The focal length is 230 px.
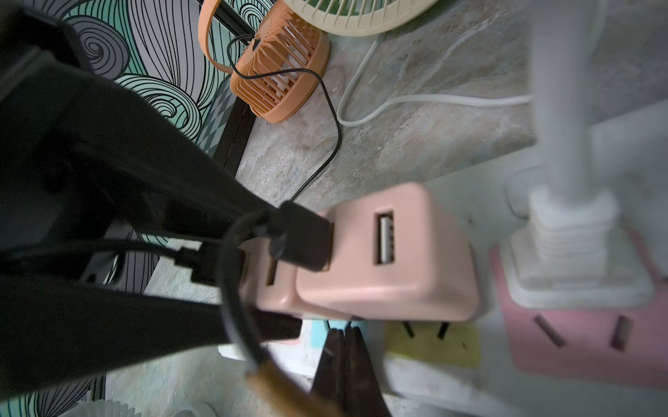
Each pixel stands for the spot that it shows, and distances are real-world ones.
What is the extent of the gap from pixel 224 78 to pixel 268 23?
34.7 centimetres

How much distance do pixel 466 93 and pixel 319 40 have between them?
0.663 feet

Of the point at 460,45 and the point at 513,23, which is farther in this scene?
the point at 460,45

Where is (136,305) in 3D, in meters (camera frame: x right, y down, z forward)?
(-0.061, 0.028, 0.070)

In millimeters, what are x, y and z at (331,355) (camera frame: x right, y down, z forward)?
(-3, 46, 78)

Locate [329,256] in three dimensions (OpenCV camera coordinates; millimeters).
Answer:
(-4, 17, 82)

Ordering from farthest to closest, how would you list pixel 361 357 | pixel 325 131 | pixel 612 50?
pixel 325 131 → pixel 612 50 → pixel 361 357

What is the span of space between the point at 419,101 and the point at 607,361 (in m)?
0.158

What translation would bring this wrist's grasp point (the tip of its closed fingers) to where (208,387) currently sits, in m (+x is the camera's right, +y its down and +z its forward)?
(-0.125, 0.109, 0.125)

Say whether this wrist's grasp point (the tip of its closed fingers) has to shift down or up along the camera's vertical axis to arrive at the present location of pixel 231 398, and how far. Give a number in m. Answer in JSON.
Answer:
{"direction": "down", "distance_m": 0.100}

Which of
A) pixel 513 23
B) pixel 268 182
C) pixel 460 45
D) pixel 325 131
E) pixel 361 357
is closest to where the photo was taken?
pixel 361 357

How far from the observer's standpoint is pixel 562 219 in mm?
53

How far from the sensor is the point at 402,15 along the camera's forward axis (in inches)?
6.55

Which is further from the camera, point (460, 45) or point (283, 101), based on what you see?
point (283, 101)

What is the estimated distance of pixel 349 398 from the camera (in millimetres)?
66

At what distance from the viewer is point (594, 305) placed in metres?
0.069

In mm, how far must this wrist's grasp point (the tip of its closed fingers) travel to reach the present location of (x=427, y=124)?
135

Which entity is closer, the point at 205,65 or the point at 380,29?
the point at 380,29

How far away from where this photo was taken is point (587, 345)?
6.9 centimetres

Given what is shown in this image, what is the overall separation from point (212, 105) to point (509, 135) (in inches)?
24.22

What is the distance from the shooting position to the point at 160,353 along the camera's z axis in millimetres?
73

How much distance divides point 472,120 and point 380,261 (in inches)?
4.45

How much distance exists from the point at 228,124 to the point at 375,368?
0.396 meters

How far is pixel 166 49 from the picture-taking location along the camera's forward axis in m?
0.503

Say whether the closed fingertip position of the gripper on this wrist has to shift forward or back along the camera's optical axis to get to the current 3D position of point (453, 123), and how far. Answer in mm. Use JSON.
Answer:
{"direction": "forward", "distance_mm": 52}

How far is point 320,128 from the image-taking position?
0.258 m

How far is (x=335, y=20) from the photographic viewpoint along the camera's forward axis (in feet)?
0.633
